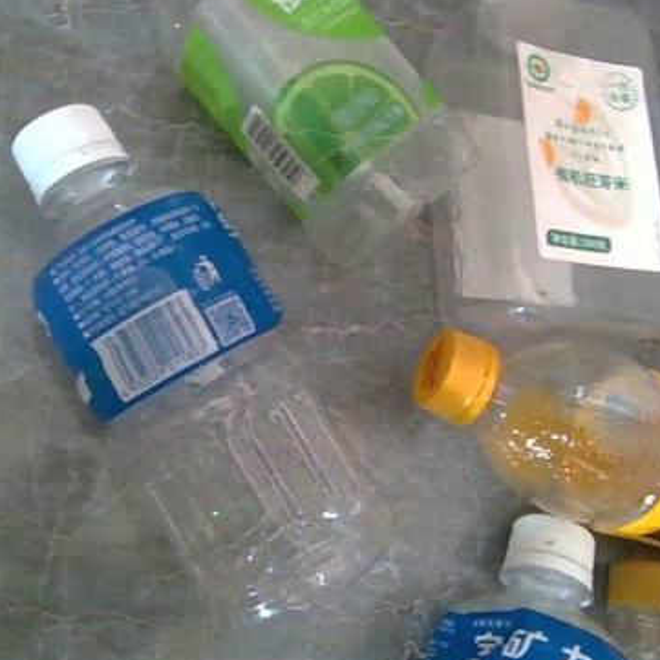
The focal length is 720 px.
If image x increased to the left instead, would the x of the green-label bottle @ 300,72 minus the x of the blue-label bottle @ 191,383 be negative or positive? negative
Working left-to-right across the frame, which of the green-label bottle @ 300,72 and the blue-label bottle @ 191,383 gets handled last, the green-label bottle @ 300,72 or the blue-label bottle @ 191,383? the green-label bottle
